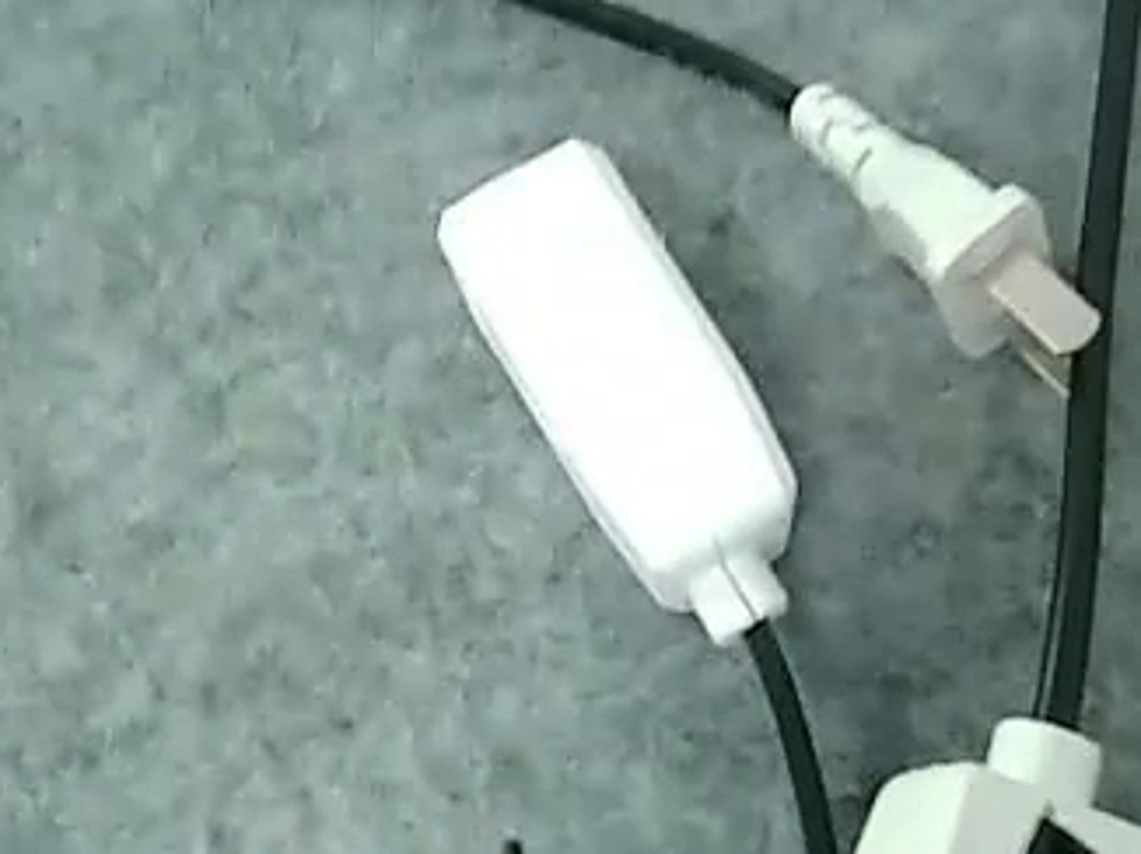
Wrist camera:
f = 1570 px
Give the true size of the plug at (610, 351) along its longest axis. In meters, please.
0.057 meters
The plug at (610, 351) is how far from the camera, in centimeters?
17.2 centimeters
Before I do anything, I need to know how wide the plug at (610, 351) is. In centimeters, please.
2.1 centimeters
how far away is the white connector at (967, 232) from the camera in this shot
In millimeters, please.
179 millimeters
